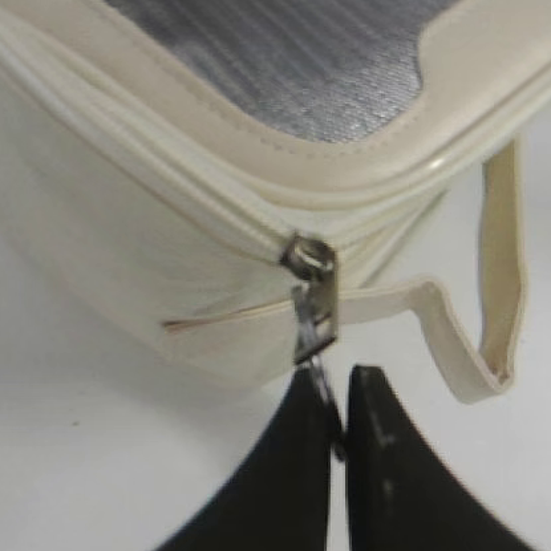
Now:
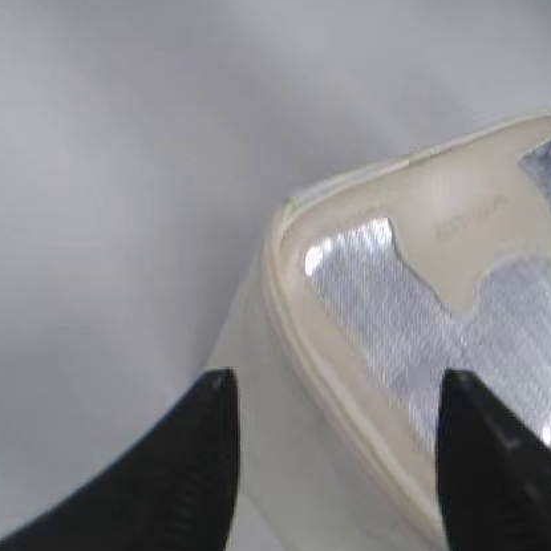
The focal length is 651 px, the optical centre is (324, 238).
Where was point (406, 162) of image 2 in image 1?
out of view
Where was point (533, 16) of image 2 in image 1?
out of view
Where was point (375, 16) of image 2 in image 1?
out of view
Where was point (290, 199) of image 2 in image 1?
out of view
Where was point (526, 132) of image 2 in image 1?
out of view
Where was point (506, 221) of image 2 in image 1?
out of view
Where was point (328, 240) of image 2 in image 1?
out of view
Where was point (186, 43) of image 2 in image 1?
out of view
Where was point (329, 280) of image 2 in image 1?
out of view
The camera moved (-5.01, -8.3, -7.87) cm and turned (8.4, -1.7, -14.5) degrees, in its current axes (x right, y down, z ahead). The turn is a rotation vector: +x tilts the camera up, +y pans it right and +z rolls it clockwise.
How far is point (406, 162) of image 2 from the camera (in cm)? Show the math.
Same point in image 1: out of view, so can't triangulate
Depth by eye ≈ 26.5 cm
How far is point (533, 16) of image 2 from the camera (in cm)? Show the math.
Same point in image 1: out of view, so can't triangulate
Depth by eye ≈ 61.9 cm
